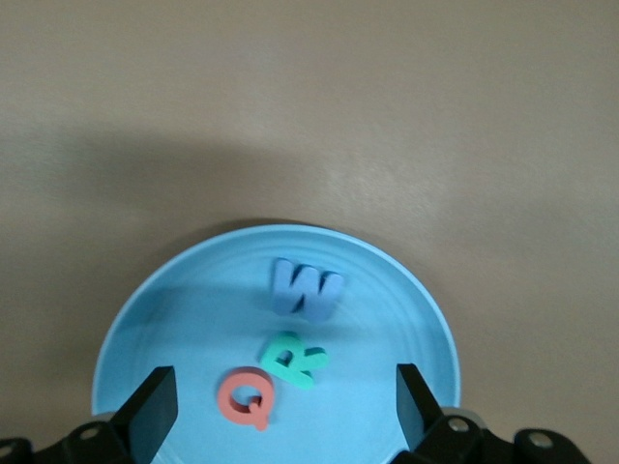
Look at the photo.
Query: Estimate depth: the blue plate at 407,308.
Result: Somewhere near 8.4 in.
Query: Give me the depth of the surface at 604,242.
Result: I'd say 9.3 in.
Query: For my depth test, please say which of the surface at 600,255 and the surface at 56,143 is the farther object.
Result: The surface at 600,255 lies farther out.
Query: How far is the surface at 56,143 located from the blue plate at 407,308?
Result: Estimated: 8.3 in.
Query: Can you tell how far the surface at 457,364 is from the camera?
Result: 8.1 in.
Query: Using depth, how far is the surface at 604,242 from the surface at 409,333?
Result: About 5.6 in apart.
